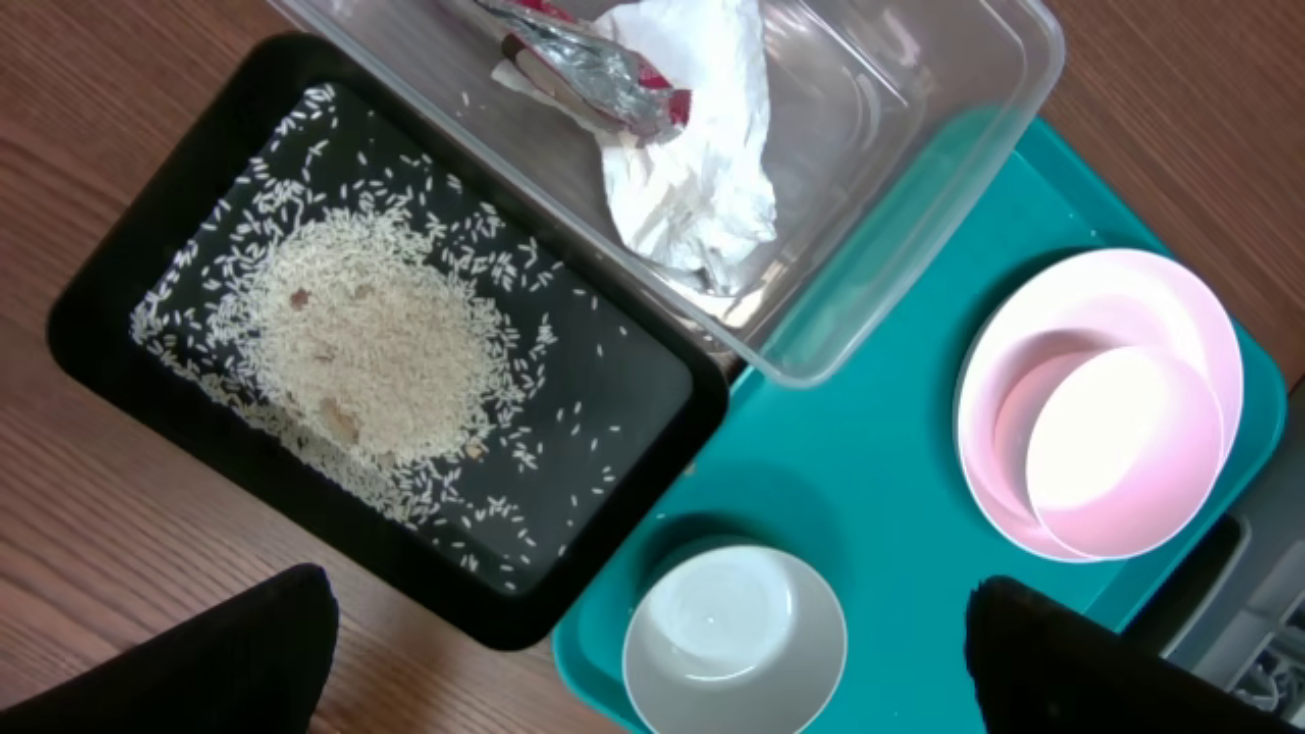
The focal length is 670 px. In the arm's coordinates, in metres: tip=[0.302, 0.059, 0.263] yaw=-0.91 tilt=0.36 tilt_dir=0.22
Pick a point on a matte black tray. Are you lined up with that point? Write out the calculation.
Matte black tray: at (618, 378)
Going straight down, the gripper lands at: (573, 367)
Error right in the picture ≈ 0.025 m
Error up in the picture ≈ -0.005 m
Picture right, in the arm's axes = (cos(yaw), sin(yaw)) = (cos(-0.91), sin(-0.91)) = (0.614, -0.790)
Picture up, in the arm's axes = (-sin(yaw), cos(yaw)) = (0.790, 0.614)
Move = error right * picture right + error up * picture up = 0.025 * (0.614, -0.790) + (-0.005) * (0.790, 0.614) = (0.011, -0.023) m
New position = tip + move = (0.302, 0.059) + (0.011, -0.023) = (0.313, 0.036) m
Distance to move = sqrt(0.011^2 + (-0.023)^2) = 0.025 m
Lined up (within 0.02 m)? 0.025 >= 0.02, so no
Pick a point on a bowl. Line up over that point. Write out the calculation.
Bowl: at (737, 635)
Going straight down, the gripper lands at: (573, 367)
Error right in the picture ≈ 0.095 m
Error up in the picture ≈ -0.159 m
Picture right, in the arm's axes = (cos(yaw), sin(yaw)) = (cos(-0.91), sin(-0.91)) = (0.614, -0.790)
Picture up, in the arm's axes = (-sin(yaw), cos(yaw)) = (0.790, 0.614)
Move = error right * picture right + error up * picture up = 0.095 * (0.614, -0.790) + (-0.159) * (0.790, 0.614) = (-0.067, -0.173) m
New position = tip + move = (0.302, 0.059) + (-0.067, -0.173) = (0.235, -0.114) m
Distance to move = sqrt((-0.067)^2 + (-0.173)^2) = 0.186 m
Lined up before moving (within 0.02 m)? 0.186 >= 0.02, so no
